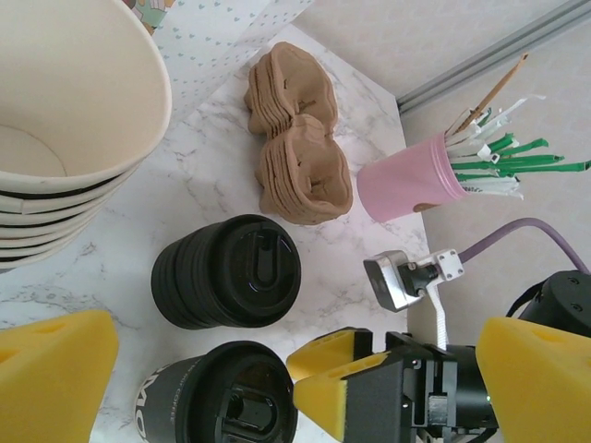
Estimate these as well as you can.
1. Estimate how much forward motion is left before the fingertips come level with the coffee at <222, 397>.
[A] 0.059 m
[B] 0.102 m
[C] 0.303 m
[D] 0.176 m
[A]
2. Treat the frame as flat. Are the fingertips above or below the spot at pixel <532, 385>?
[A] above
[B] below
[A]
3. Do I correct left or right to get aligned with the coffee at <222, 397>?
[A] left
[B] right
[A]
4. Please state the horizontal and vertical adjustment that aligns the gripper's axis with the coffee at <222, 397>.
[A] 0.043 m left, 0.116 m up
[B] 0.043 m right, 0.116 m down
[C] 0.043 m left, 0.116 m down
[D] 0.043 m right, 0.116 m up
[C]
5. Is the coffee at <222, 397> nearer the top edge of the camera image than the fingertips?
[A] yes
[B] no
[B]
